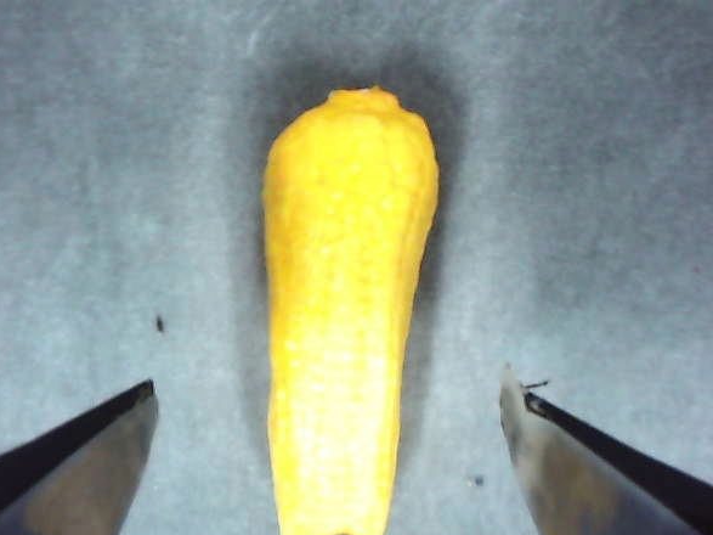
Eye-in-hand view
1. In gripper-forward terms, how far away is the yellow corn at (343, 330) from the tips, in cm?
Close to 2.4 cm.
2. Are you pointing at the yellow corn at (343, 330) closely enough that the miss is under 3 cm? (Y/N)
Y
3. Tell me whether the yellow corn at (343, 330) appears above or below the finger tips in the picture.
In the picture, the yellow corn at (343, 330) is above the finger tips.
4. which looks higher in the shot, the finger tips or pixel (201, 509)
In the shot, the finger tips appear higher than pixel (201, 509).
